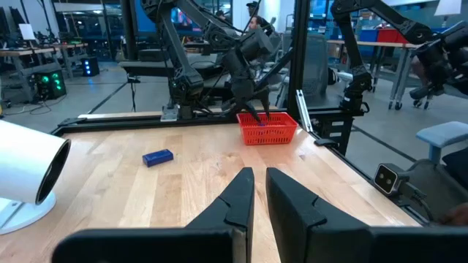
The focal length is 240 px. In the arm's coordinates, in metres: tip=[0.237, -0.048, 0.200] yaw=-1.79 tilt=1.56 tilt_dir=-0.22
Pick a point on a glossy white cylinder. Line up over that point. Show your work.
Glossy white cylinder: pixel (34, 150)
Going straight down, the gripper lands: below the image
Gap right in the image: about -0.294 m
Gap up in the image: about 0.202 m
Image right, in the arm's axes = (cos(yaw), sin(yaw)) = (cos(-1.79), sin(-1.79)) = (-0.217, -0.976)
Image up, in the arm's axes = (-sin(yaw), cos(yaw)) = (0.976, -0.217)
Move = gap right * image right + gap up * image up = -0.294 * (-0.217, -0.976) + 0.202 * (0.976, -0.217) = (0.261, 0.243) m
Target = tip + move = (0.237, -0.048) + (0.261, 0.243) = (0.498, 0.195) m
Distance to move = sqrt(0.261^2 + 0.243^2) = 0.357 m
Lined up before moving (within 0.02 m)? 0.357 >= 0.02, so no
